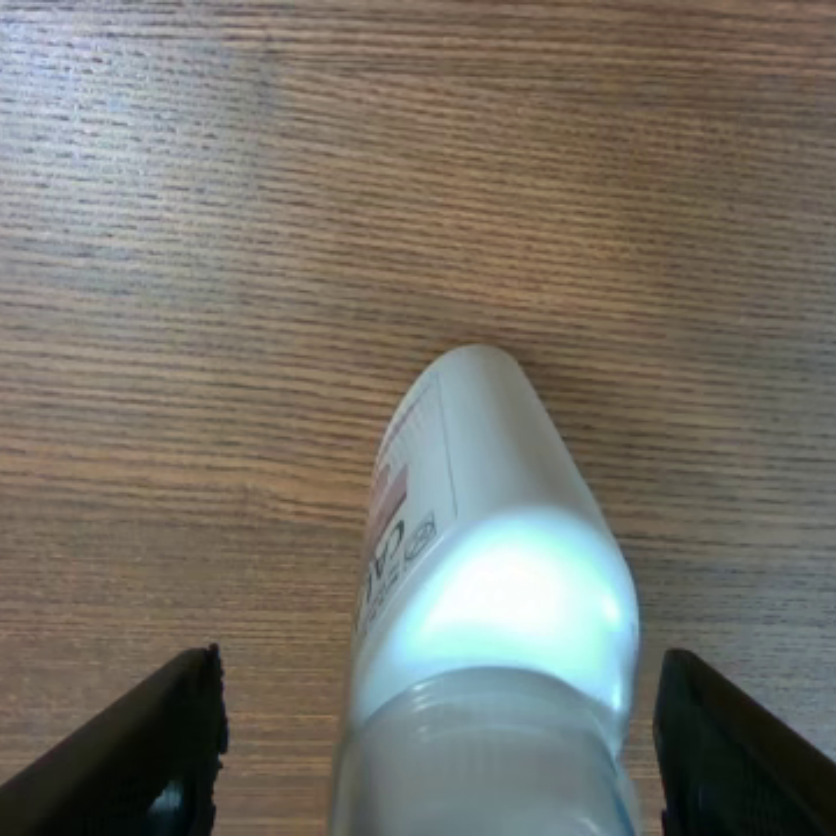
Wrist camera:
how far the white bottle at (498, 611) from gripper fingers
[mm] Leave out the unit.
14
